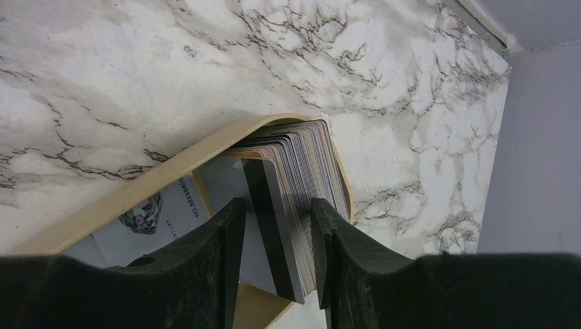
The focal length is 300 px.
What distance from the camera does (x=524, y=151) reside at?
1.327 feet

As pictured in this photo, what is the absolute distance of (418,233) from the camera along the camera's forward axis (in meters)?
0.318

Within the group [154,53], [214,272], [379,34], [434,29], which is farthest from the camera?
[434,29]

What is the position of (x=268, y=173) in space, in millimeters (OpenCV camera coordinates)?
(-11, 3, 132)

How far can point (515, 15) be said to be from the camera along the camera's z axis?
0.351 metres

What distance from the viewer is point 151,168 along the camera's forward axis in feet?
0.515

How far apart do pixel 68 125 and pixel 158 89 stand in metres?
0.044

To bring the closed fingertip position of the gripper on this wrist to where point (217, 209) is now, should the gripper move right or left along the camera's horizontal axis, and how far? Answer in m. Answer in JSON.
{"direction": "left", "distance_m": 0.034}

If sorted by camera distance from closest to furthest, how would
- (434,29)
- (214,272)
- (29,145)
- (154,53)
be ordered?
(214,272) → (29,145) → (154,53) → (434,29)

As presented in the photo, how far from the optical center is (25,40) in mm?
123

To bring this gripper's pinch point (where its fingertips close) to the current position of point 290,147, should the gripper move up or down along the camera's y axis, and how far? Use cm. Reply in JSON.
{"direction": "up", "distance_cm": 2.7}

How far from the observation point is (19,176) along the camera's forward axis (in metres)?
0.127

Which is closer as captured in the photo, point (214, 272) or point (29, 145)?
point (214, 272)

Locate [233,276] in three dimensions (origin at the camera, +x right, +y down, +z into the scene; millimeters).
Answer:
(-23, 43, 116)

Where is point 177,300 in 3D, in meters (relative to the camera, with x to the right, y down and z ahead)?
(-0.023, 0.027, 0.059)

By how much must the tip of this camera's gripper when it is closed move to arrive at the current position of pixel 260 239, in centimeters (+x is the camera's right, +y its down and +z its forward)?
(-1.0, 1.9, 0.2)

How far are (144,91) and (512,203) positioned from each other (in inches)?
18.32

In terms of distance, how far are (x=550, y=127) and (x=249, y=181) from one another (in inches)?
17.43

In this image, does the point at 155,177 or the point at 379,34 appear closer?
the point at 155,177

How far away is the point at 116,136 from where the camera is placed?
0.146 meters

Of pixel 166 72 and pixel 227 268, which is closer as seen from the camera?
pixel 227 268

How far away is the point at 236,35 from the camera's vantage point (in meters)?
0.175

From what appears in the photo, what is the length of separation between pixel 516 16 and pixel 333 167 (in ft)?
1.187

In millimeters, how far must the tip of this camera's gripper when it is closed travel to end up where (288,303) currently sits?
62

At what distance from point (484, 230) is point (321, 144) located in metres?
0.391

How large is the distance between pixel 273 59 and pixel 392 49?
0.124 meters

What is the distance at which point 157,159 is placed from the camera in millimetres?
158
